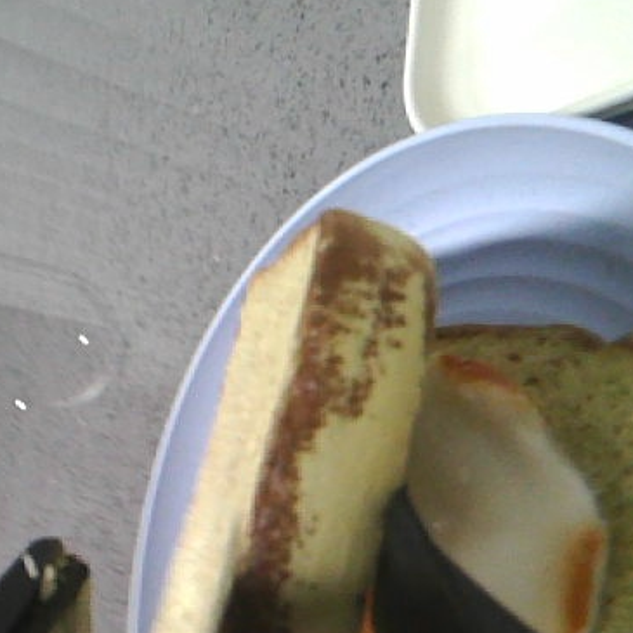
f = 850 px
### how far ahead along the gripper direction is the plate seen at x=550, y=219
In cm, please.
10.2 cm

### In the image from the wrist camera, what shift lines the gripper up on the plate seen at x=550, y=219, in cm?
7.6 cm right and 3.2 cm up

